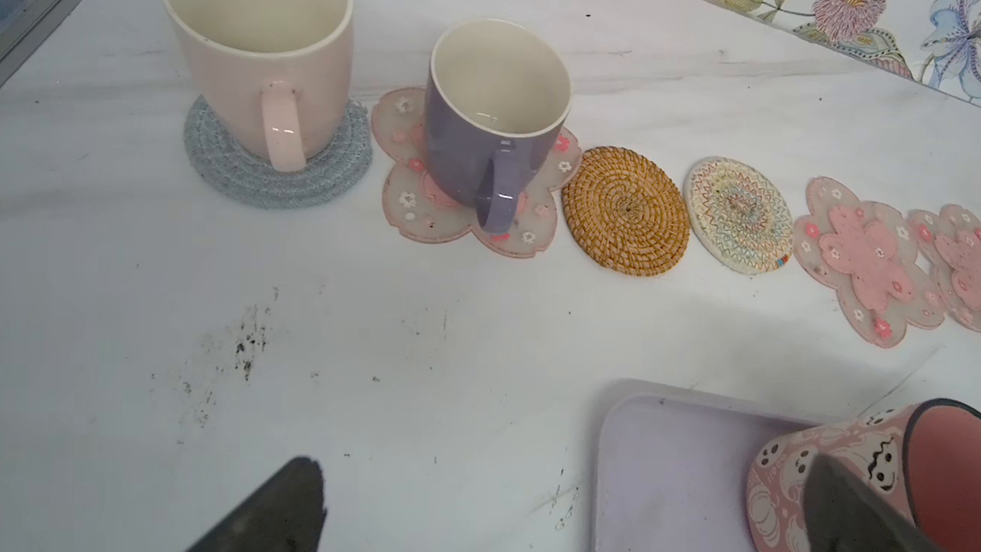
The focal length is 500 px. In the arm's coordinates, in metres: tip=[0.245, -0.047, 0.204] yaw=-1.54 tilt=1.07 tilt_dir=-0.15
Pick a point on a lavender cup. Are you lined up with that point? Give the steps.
Lavender cup: pixel (524, 73)
Where the gripper would land if it went straight down: (440, 532)
Offset right in the image ≈ 0.017 m
Offset up in the image ≈ 0.243 m
Image right, in the arm's axes = (cos(yaw), sin(yaw)) = (cos(-1.54), sin(-1.54)) = (0.031, -1.000)
Image up, in the arm's axes = (-sin(yaw), cos(yaw)) = (1.000, 0.031)
Move = offset right · image right + offset up · image up = 0.017 · (0.031, -1.000) + 0.243 · (1.000, 0.031) = (0.244, -0.009) m
Target = tip + move = (0.245, -0.047) + (0.244, -0.009) = (0.489, -0.056) m
Distance to move = √(0.244² + (-0.009)²) = 0.244 m
Lined up (within 0.02 m)? 0.244 ≥ 0.02, so no
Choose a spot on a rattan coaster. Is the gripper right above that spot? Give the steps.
Rattan coaster: pixel (627, 218)
Where the gripper would land if it went straight down: (440, 532)
Offset right in the image ≈ 0.117 m
Offset up in the image ≈ 0.191 m
Image right, in the arm's axes = (cos(yaw), sin(yaw)) = (cos(-1.54), sin(-1.54)) = (0.031, -1.000)
Image up, in the arm's axes = (-sin(yaw), cos(yaw)) = (1.000, 0.031)
Move = offset right · image right + offset up · image up = 0.117 · (0.031, -1.000) + 0.191 · (1.000, 0.031) = (0.195, -0.111) m
Target = tip + move = (0.245, -0.047) + (0.195, -0.111) = (0.440, -0.158) m
Distance to move = √(0.195² + (-0.111)²) = 0.224 m
Lined up (within 0.02 m)? 0.224 ≥ 0.02, so no
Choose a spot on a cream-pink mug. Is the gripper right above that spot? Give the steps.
Cream-pink mug: pixel (258, 2)
Where the gripper would land if it went straight down: (440, 532)
Offset right in the image ≈ -0.137 m
Offset up in the image ≈ 0.232 m
Image right, in the arm's axes = (cos(yaw), sin(yaw)) = (cos(-1.54), sin(-1.54)) = (0.031, -1.000)
Image up, in the arm's axes = (-sin(yaw), cos(yaw)) = (1.000, 0.031)
Move = offset right · image right + offset up · image up = -0.137 · (0.031, -1.000) + 0.232 · (1.000, 0.031) = (0.228, 0.144) m
Target = tip + move = (0.245, -0.047) + (0.228, 0.144) = (0.473, 0.097) m
Distance to move = √(0.228² + 0.144²) = 0.270 m
Lined up (within 0.02 m)? 0.270 ≥ 0.02, so no
